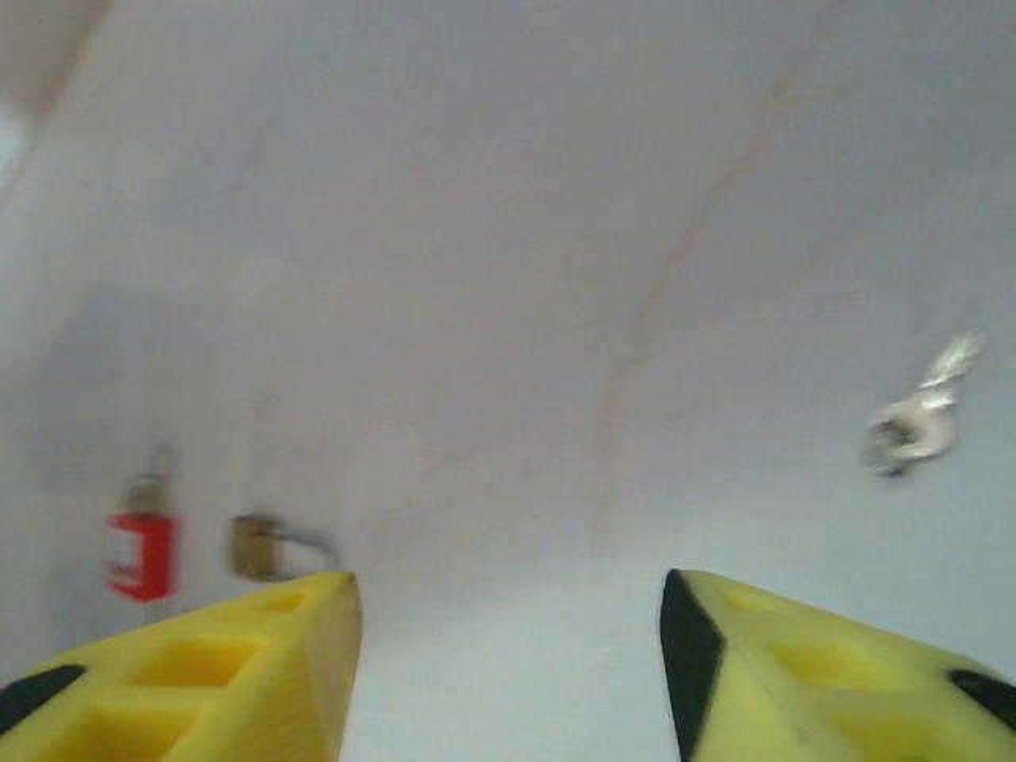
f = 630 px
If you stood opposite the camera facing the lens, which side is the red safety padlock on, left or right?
Right.

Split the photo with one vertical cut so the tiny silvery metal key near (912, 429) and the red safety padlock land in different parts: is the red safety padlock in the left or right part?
Left.

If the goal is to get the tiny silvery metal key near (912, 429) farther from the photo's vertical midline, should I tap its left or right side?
Left.

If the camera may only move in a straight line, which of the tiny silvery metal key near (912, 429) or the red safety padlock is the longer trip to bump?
The red safety padlock.

